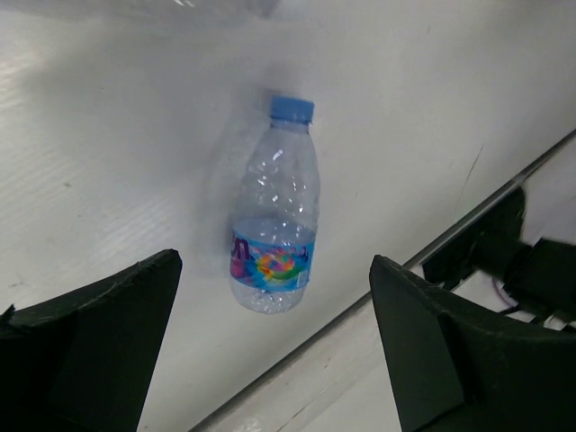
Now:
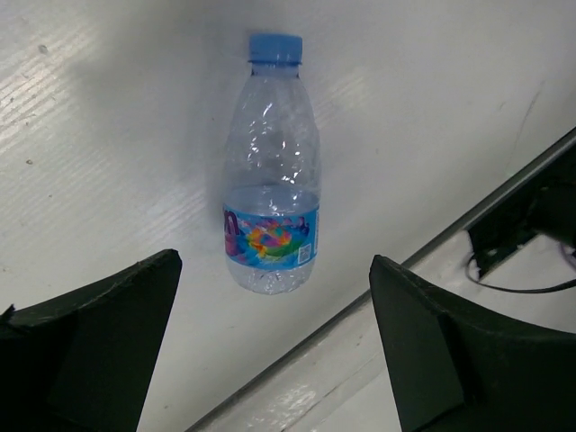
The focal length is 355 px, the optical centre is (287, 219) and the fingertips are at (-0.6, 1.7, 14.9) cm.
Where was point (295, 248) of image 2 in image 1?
[296, 273]
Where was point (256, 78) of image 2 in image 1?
[274, 130]
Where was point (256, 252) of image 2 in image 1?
[263, 275]
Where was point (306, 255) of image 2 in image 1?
[303, 279]
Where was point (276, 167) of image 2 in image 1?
[283, 203]
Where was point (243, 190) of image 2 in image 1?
[251, 220]
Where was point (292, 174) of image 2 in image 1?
[297, 209]
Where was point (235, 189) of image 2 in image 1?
[243, 219]
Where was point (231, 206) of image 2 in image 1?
[242, 234]
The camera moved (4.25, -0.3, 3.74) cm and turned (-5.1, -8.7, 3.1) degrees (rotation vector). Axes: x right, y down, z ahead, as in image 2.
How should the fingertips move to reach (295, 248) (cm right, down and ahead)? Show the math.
Match in image 1: (296, 273)
Lens distortion: small
Without the rotation = (296, 273) rotated by (5.1, 8.7, -3.1) degrees = (352, 240)
Shift in x = 352 - 295 = 57 px
Pixels from centre = 352 - 287 = 65 px
Depth = (focal length * move right - pixels from centre * move ahead) / shift = (355 * 4.25 - 65 * 3.74) / 57 = (1508.75 - 243.1) / 57 = 1265.65 / 57 = 22.2 cm
Right of the camera = (x - centre x) * depth / focal length = (295 - 287) * 22.2 / 355 = 0.5 cm
Down from the camera = (y - centre y) * depth / focal length = (248 - 219) * 22.2 / 355 = 1.8 cm
Offset = (right, down, depth) - fingertips = (0.5, 1.8, 22.2) - (-0.6, 1.7, 14.9) = (1.1, 0.1, 7.3) cm
Between the fingers? no
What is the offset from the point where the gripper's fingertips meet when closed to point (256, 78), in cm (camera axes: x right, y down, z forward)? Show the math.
Match in image 1: (274, 130)
Lens distortion: small
Without the rotation = (274, 130) rotated by (5.1, 8.7, -3.1) degrees = (323, 94)
Shift in x = 323 - 256 = 67 px
Pixels from centre = 323 - 287 = 36 px
Depth = (focal length * move right - pixels from centre * move ahead) / shift = (355 * 4.25 - 36 * 3.74) / 67 = (1508.75 - 134.64) / 67 = 1374.11 / 67 = 20.5 cm
Right of the camera = (x - centre x) * depth / focal length = (256 - 287) * 20.5 / 355 = -1.8 cm
Down from the camera = (y - centre y) * depth / focal length = (78 - 219) * 20.5 / 355 = -8.1 cm
Offset = (right, down, depth) - fingertips = (-1.8, -8.1, 20.5) - (-0.6, 1.7, 14.9) = (-1.2, -9.8, 5.6) cm
Between the fingers? no
